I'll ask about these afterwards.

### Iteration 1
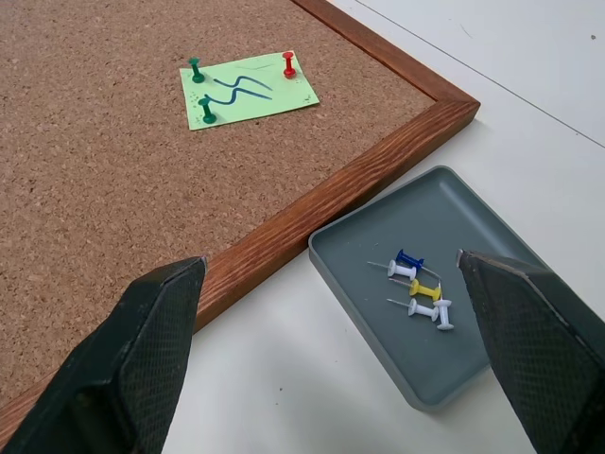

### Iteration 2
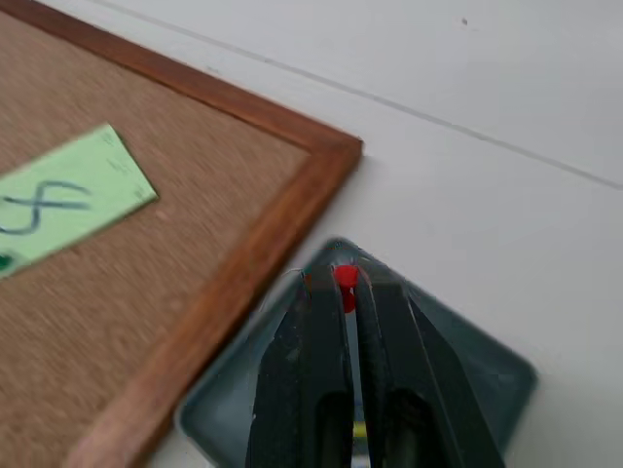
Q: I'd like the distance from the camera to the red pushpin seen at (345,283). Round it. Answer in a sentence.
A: The distance from the camera to the red pushpin seen at (345,283) comes out to 0.09 m.
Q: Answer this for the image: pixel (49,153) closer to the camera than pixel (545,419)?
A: No.
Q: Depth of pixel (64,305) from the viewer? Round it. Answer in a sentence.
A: The distance from the camera to pixel (64,305) comes out to 0.14 m.
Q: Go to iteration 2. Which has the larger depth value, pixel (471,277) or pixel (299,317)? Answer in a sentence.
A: Between pixel (471,277) and pixel (299,317), the one lying at greater depth is pixel (471,277).
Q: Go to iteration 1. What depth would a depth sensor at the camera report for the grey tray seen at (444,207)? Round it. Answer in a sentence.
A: The distance from the camera to the grey tray seen at (444,207) comes out to 0.20 m.
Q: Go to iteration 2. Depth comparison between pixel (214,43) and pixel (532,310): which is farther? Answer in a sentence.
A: Checking pixel (214,43) against pixel (532,310), the farther from the camera turns out to be pixel (214,43).
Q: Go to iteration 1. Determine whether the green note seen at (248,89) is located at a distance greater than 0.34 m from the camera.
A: No.
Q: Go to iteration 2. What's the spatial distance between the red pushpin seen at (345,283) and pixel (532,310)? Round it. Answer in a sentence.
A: Taking depth into account, the red pushpin seen at (345,283) and pixel (532,310) are 0.11 m apart.
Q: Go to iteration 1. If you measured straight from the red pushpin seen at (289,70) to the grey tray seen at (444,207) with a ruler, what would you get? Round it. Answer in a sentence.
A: The estimated distance from the grey tray seen at (444,207) to the red pushpin seen at (289,70) is 0.12 m.
